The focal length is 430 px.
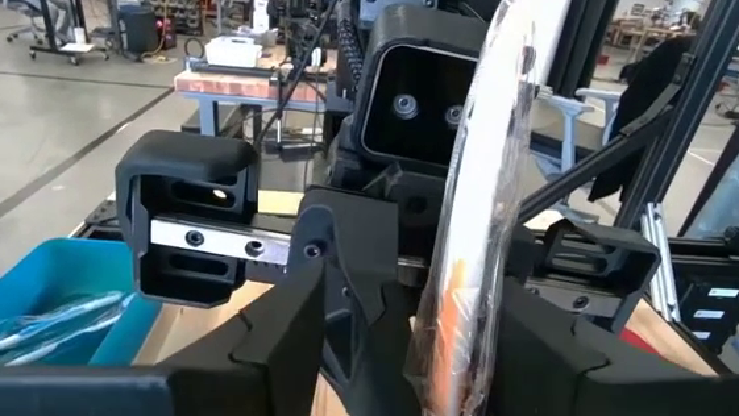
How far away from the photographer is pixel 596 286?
0.169 meters

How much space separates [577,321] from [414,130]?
0.101 m

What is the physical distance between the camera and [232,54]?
5.439 feet

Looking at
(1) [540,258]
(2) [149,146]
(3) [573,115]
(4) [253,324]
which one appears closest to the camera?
(4) [253,324]

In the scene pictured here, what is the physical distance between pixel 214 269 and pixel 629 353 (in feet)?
0.473

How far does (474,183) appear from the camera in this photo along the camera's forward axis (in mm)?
88

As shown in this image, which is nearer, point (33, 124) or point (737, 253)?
point (737, 253)

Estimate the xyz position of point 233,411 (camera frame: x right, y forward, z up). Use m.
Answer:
(-0.016, 0.048, -0.024)

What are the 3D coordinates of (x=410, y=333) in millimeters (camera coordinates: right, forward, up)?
(10, 108, -32)

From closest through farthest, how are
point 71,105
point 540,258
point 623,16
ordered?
point 540,258 < point 71,105 < point 623,16

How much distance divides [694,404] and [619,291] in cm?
13.7

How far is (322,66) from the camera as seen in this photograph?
164.0 cm

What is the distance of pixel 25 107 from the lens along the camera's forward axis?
3.428m

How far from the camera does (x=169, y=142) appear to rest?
0.473 feet

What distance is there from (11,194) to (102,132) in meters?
1.024

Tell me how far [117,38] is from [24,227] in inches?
142.55

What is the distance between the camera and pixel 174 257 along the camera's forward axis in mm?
162

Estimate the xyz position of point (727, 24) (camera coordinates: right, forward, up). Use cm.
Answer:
(38.7, 47.3, 19.9)

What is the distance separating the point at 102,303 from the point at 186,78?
4.012 ft

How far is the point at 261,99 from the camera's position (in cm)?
148.3

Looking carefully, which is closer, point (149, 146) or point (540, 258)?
point (149, 146)

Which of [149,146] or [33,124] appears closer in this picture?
[149,146]

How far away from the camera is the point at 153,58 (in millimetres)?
5194
